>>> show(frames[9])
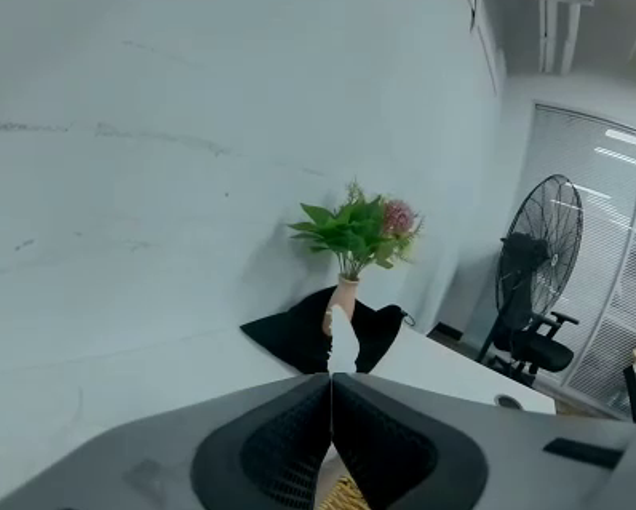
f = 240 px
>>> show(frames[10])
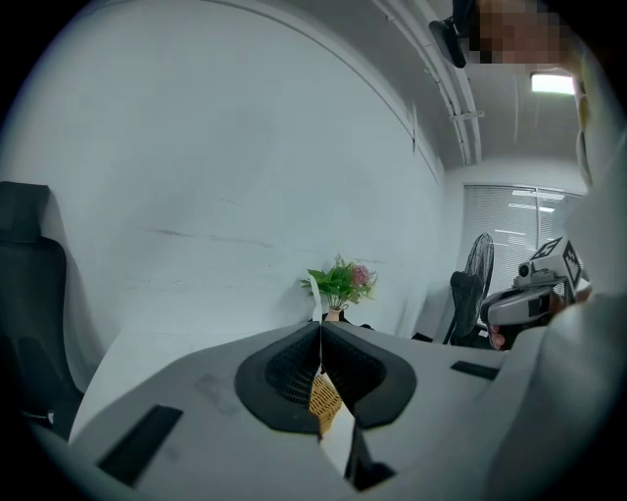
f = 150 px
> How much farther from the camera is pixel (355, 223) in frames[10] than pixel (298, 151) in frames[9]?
24.8 centimetres
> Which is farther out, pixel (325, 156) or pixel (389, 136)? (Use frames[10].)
Pixel (389, 136)
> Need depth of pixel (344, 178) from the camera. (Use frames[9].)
53.3 centimetres
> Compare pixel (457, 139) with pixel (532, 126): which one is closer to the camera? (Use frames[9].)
Pixel (457, 139)
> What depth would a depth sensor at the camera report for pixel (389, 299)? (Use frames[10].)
99.2 centimetres
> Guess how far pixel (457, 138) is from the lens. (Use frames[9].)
101.8 centimetres
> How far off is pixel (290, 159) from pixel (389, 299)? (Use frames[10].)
106.8 centimetres
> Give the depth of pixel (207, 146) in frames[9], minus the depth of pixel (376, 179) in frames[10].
-42.3 centimetres
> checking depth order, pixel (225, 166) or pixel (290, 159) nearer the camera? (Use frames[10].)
Pixel (225, 166)
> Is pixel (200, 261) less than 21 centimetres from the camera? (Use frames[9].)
No
